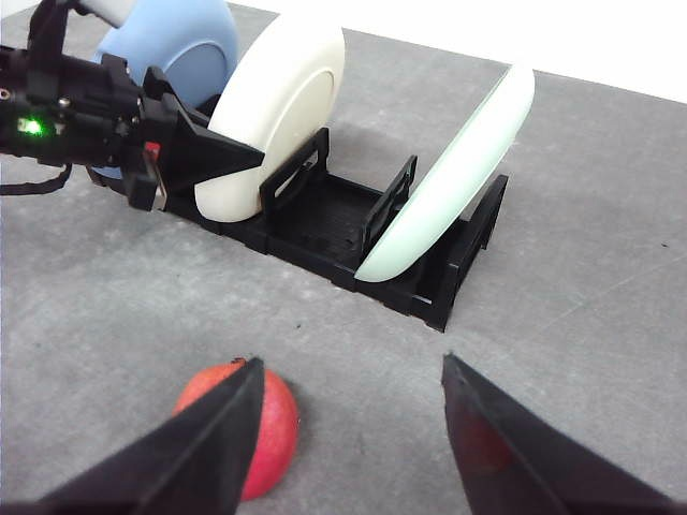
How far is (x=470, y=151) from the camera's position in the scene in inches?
10.78

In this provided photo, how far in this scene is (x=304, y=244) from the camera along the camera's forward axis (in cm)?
44.5

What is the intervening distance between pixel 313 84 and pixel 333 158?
19.4cm

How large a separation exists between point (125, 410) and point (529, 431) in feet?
1.09

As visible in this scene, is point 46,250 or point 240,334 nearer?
point 240,334

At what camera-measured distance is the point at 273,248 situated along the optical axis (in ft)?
1.43

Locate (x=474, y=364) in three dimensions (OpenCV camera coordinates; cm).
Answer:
(9.3, 8.2, 37.0)

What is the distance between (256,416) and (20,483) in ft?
0.97

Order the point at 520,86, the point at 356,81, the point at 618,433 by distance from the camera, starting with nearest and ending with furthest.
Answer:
1. the point at 520,86
2. the point at 618,433
3. the point at 356,81

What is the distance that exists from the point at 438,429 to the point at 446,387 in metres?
0.24

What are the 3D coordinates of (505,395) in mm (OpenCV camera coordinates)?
(32, 29, 102)

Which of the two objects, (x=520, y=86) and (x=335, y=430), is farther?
(x=335, y=430)

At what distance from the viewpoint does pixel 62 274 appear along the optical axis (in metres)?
0.43

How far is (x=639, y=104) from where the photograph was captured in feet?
2.02

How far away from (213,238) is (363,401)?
214mm

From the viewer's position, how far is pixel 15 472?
31.6 centimetres

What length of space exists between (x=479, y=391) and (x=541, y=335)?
312 millimetres

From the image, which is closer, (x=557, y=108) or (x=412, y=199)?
(x=412, y=199)

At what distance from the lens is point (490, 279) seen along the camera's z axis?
42.6 cm

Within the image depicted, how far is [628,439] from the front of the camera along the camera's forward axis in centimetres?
33.2

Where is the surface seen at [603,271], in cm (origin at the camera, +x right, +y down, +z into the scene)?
(22.2, 1.4, 43.1)

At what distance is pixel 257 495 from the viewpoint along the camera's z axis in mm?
281

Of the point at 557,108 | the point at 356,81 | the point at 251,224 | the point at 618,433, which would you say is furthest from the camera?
the point at 356,81
